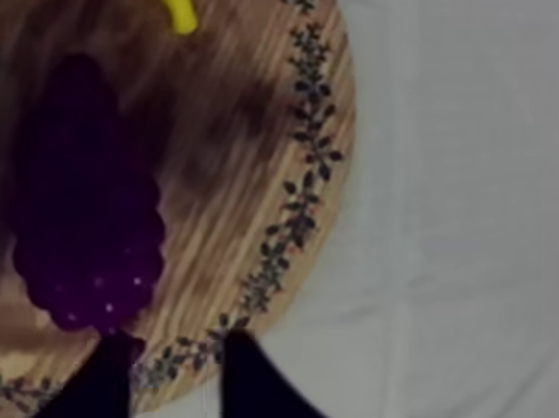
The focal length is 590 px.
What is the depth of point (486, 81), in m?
0.30
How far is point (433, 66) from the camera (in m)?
0.29
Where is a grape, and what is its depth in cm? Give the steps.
Location: (87, 217)
Edges: (87, 57), (87, 327)
Span in pixels = 327 - 57 = 270 px
True span: about 10.9 cm
Distance from the camera = focal length * true span / span in pixels = 590 * 10.9 / 270 = 23.8 cm
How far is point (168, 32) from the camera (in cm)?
24.9
